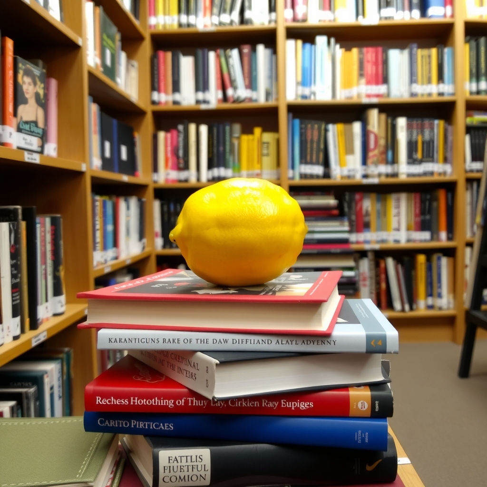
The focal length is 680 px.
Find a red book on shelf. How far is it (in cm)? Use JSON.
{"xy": [180, 399], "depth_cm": 52.7}
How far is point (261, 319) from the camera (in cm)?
53.3
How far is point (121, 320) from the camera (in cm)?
55.2
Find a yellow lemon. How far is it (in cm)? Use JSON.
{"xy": [240, 232], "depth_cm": 54.8}
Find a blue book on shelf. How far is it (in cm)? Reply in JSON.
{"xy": [249, 428], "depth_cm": 52.5}
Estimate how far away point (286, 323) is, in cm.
53.0
